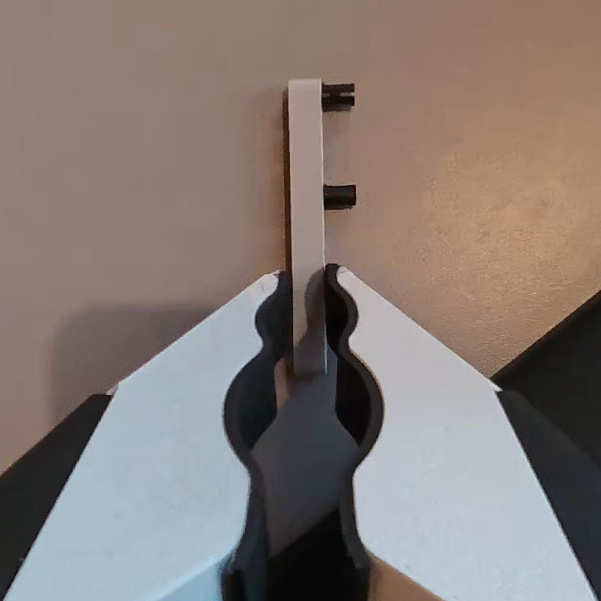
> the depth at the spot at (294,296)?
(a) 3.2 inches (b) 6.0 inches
b
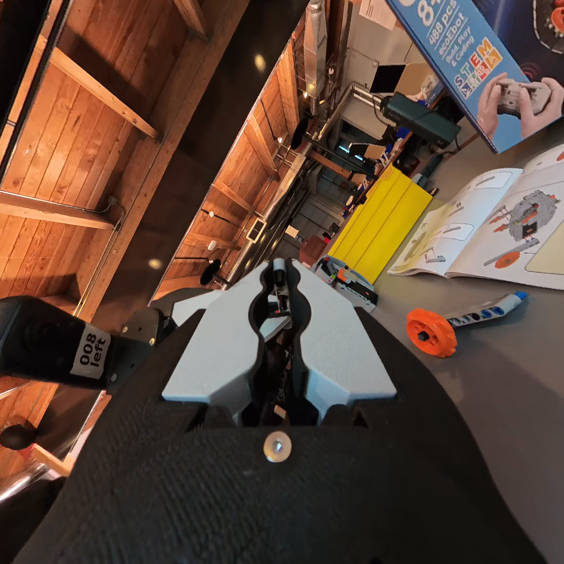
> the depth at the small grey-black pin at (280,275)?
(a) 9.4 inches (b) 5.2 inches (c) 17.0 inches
b
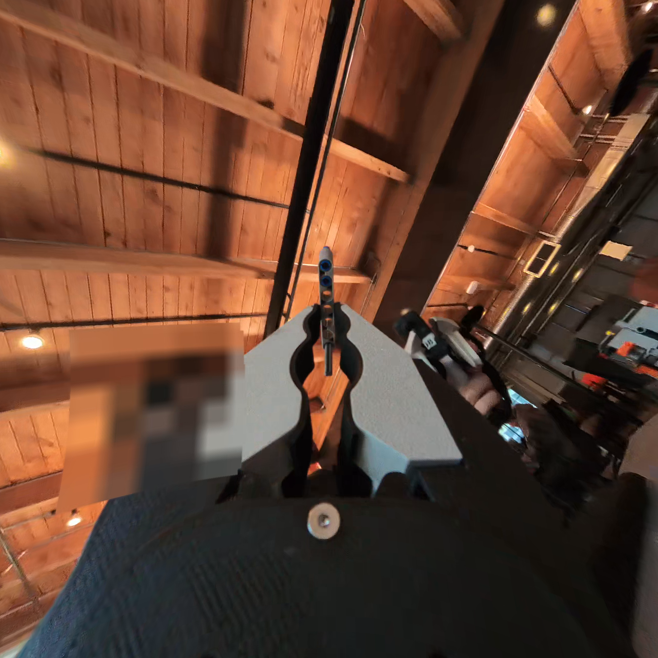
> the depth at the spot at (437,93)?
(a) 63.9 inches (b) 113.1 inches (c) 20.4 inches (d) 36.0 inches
b
